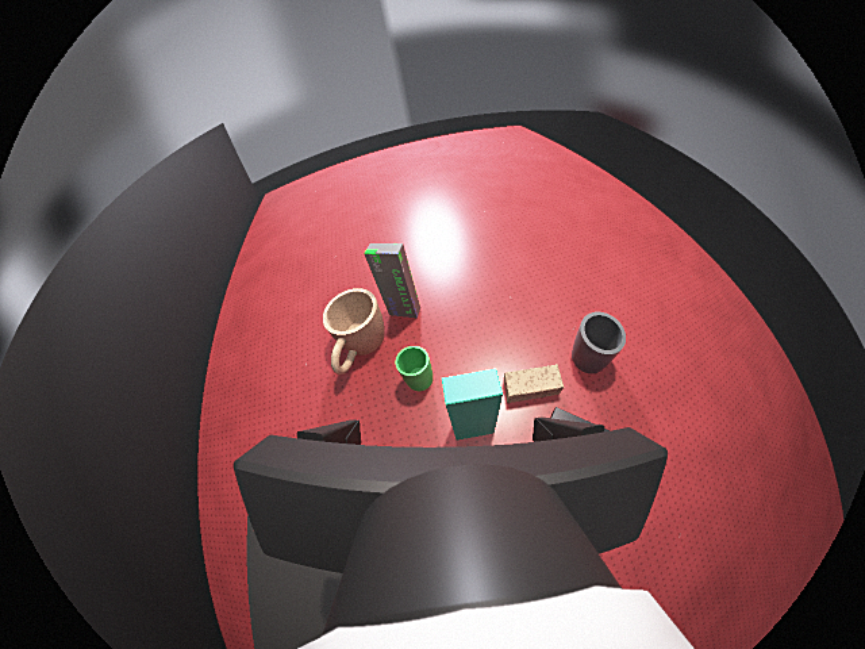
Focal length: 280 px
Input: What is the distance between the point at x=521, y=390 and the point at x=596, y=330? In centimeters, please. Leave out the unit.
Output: 12
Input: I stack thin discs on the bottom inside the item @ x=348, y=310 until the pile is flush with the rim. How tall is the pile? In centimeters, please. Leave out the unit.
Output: 5
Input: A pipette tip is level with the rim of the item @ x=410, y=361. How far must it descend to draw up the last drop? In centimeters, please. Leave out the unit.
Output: 4
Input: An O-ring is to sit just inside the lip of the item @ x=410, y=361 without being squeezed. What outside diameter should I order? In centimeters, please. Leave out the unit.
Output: 3
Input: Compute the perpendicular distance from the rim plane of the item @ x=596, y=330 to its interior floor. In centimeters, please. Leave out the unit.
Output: 5
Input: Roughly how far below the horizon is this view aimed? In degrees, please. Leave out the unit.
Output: 53
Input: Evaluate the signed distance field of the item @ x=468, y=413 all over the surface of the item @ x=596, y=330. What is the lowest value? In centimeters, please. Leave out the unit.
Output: 12
